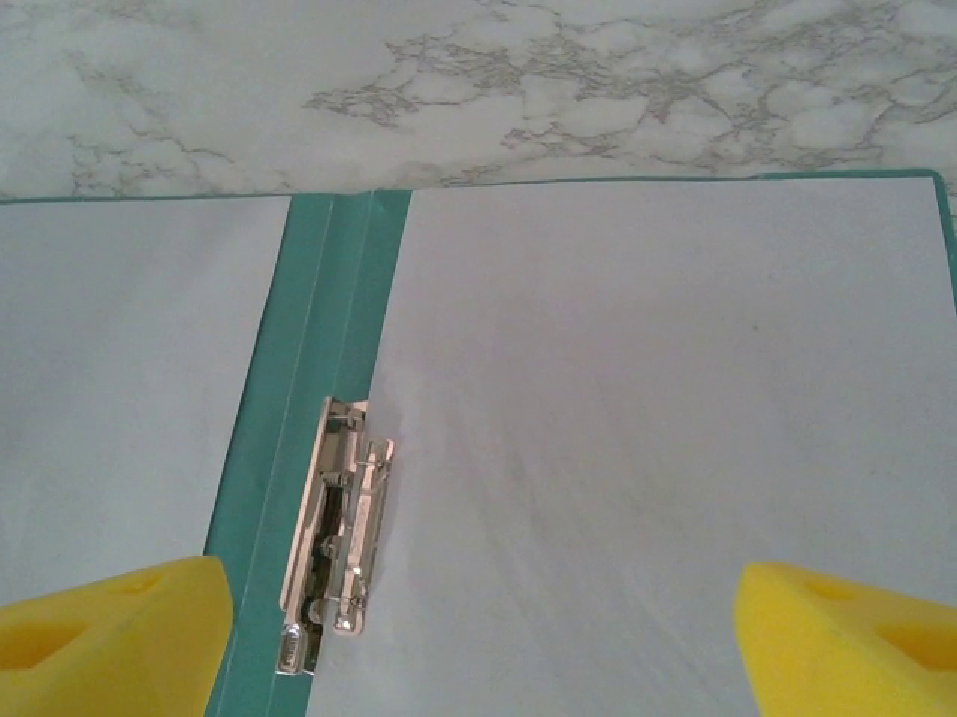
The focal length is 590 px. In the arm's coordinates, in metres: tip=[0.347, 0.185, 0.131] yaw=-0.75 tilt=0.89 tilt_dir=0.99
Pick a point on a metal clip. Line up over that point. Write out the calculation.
Metal clip: at (331, 563)
Spot straight below the gripper: (554, 615)
Gap right in the image ≈ -0.079 m
Gap up in the image ≈ 0.018 m
Image right, in the arm's axes = (cos(yaw), sin(yaw)) = (cos(-0.75), sin(-0.75)) = (0.732, -0.682)
Image up, in the arm's axes = (-sin(yaw), cos(yaw)) = (0.682, 0.732)
Move = gap right × image right + gap up × image up = -0.079 × (0.732, -0.682) + 0.018 × (0.682, 0.732) = (-0.046, 0.067) m
Target = tip + move = (0.347, 0.185) + (-0.046, 0.067) = (0.301, 0.252) m
Length of the move = √((-0.046)² + 0.067²) = 0.081 m
Lined up already (within 0.02 m)? 0.081 ≥ 0.02, so no
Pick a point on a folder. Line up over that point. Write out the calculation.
Folder: at (310, 534)
Spot straight below the gripper: (554, 615)
Gap right in the image ≈ -0.087 m
Gap up in the image ≈ 0.027 m
Image right, in the arm's axes = (cos(yaw), sin(yaw)) = (cos(-0.75), sin(-0.75)) = (0.732, -0.682)
Image up, in the arm's axes = (-sin(yaw), cos(yaw)) = (0.682, 0.732)
Move = gap right × image right + gap up × image up = -0.087 × (0.732, -0.682) + 0.027 × (0.682, 0.732) = (-0.045, 0.079) m
Target = tip + move = (0.347, 0.185) + (-0.045, 0.079) = (0.302, 0.264) m
Length of the move = √((-0.045)² + 0.079²) = 0.091 m
Lined up already (within 0.02 m)? 0.091 ≥ 0.02, so no
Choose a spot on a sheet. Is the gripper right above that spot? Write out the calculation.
Sheet: at (130, 299)
Spot straight below the gripper: (554, 615)
Gap right in the image ≈ -0.197 m
Gap up in the image ≈ 0.141 m
Image right, in the arm's axes = (cos(yaw), sin(yaw)) = (cos(-0.75), sin(-0.75)) = (0.732, -0.682)
Image up, in the arm's axes = (-sin(yaw), cos(yaw)) = (0.682, 0.732)
Move = gap right × image right + gap up × image up = -0.197 × (0.732, -0.682) + 0.141 × (0.682, 0.732) = (-0.048, 0.238) m
Target = tip + move = (0.347, 0.185) + (-0.048, 0.238) = (0.299, 0.423) m
Length of the move = √((-0.048)² + 0.238²) = 0.243 m
Lined up (within 0.02 m)? 0.243 ≥ 0.02, so no
